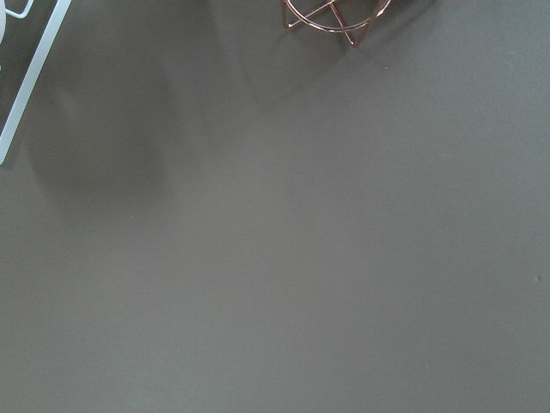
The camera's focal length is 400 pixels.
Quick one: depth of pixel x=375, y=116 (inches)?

About 13.8in from the camera.

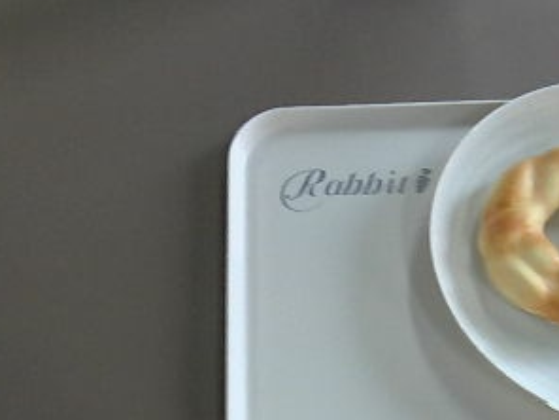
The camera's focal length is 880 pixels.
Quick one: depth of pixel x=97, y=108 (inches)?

About 22.4in from the camera.

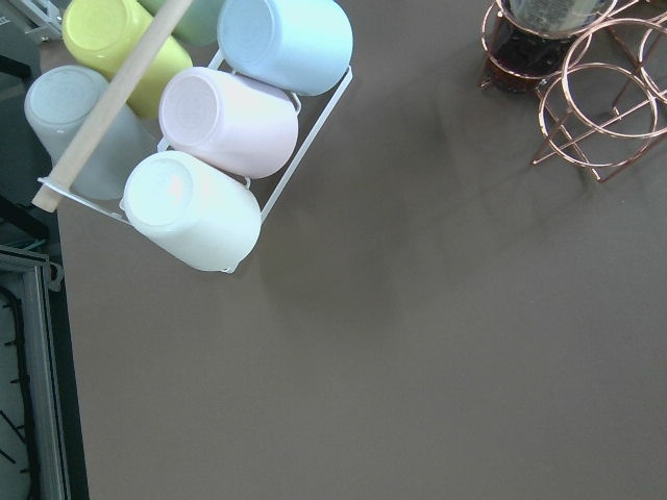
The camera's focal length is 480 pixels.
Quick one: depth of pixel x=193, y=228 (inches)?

About 12.0in from the camera.

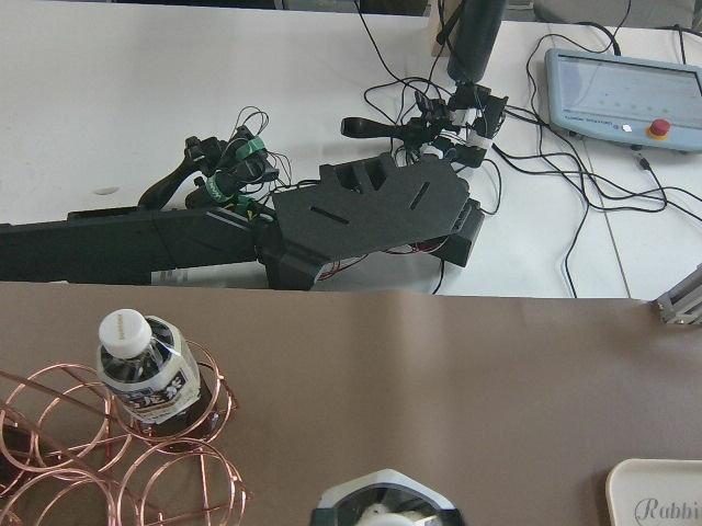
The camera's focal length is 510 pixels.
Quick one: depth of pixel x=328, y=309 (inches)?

About 24.6in from the camera.

